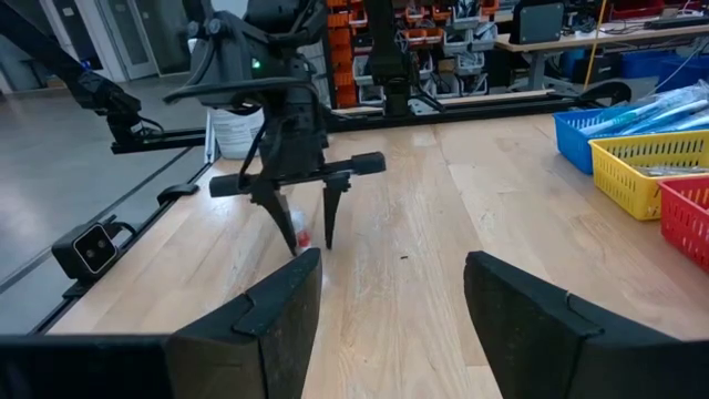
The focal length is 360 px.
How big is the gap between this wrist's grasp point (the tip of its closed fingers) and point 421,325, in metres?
0.200

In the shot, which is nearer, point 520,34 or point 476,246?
point 476,246

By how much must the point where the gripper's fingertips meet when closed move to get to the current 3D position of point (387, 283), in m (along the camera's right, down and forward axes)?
(0.018, 0.058, 0.226)

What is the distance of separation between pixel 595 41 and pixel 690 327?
219.2 cm

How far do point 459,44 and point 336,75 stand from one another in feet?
3.071

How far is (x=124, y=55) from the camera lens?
4592 mm

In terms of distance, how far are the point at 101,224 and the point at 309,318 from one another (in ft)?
1.353

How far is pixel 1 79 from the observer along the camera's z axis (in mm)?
4420

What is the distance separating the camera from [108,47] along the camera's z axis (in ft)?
14.653

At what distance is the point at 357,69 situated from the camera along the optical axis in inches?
93.76

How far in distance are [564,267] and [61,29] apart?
232.14 inches

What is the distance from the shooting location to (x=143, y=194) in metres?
2.475

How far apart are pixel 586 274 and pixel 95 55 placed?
5816mm

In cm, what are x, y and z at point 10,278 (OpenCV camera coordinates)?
(-160.3, 35.7, 164.6)

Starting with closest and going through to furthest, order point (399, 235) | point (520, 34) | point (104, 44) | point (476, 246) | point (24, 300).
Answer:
1. point (476, 246)
2. point (399, 235)
3. point (24, 300)
4. point (520, 34)
5. point (104, 44)

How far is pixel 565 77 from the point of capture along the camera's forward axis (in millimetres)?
3537

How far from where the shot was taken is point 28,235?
2.089m

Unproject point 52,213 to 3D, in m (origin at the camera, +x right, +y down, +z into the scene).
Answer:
(-1.975, 0.077, 2.304)

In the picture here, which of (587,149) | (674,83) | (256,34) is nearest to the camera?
(256,34)

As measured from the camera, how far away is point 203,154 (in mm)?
712

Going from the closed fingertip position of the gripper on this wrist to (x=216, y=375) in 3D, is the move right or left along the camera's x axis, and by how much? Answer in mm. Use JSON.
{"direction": "left", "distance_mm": 28}

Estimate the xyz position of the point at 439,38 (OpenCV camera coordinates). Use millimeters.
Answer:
(482, -954, 2087)

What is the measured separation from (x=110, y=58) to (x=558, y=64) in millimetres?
5279

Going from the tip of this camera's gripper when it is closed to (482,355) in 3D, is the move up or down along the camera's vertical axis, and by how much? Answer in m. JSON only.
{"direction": "down", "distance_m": 0.093}

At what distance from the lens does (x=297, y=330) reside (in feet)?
0.257

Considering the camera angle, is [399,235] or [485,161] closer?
[399,235]

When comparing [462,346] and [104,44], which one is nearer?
[462,346]
